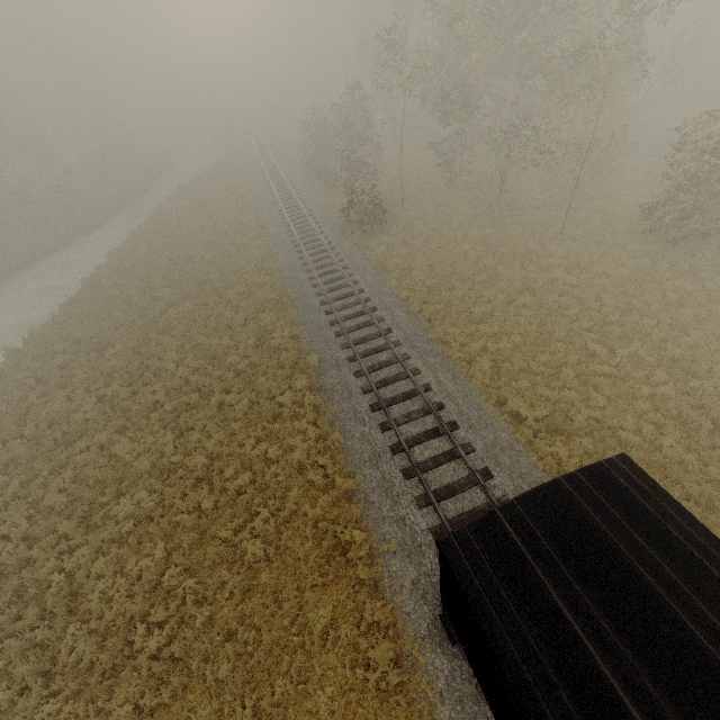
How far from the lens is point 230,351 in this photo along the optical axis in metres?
18.6

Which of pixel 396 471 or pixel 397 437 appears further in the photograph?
pixel 397 437

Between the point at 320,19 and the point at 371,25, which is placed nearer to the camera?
the point at 371,25

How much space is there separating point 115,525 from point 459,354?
14.4 meters

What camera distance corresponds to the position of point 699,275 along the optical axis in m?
16.4

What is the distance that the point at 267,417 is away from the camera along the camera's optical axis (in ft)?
48.3

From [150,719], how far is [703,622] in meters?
11.6

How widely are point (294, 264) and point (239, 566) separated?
17.7 meters

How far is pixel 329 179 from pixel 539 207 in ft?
61.0

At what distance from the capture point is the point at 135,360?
61.3ft

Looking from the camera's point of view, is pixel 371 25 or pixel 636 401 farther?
pixel 371 25

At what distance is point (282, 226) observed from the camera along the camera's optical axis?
92.3ft

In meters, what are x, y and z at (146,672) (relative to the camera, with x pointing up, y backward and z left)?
(-7.86, -9.06, 5.37)

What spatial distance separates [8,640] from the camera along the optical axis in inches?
396

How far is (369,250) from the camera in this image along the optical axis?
77.7 ft

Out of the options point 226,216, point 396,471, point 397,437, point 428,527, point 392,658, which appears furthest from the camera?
point 226,216

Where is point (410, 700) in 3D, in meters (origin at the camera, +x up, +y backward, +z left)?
(-7.70, -8.15, -1.13)

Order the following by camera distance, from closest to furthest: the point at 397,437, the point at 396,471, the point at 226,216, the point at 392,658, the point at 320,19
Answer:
the point at 392,658 → the point at 396,471 → the point at 397,437 → the point at 226,216 → the point at 320,19

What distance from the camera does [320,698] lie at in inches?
335

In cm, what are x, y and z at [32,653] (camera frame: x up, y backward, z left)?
(-793, -974, 887)
